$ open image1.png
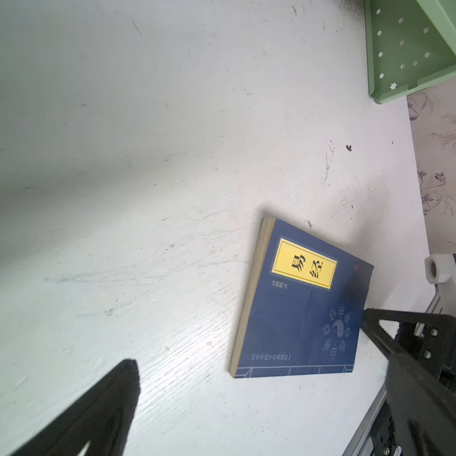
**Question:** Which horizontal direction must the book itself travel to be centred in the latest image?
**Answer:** left

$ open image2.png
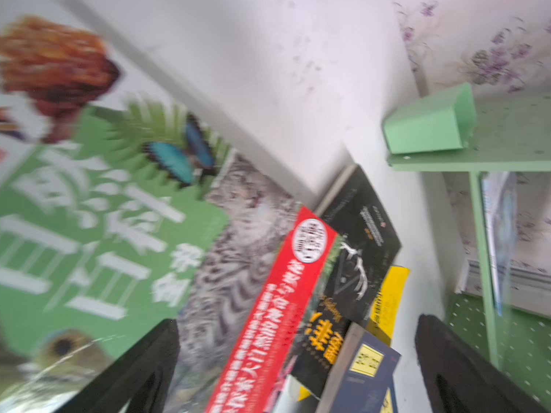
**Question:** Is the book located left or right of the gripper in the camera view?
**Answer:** right

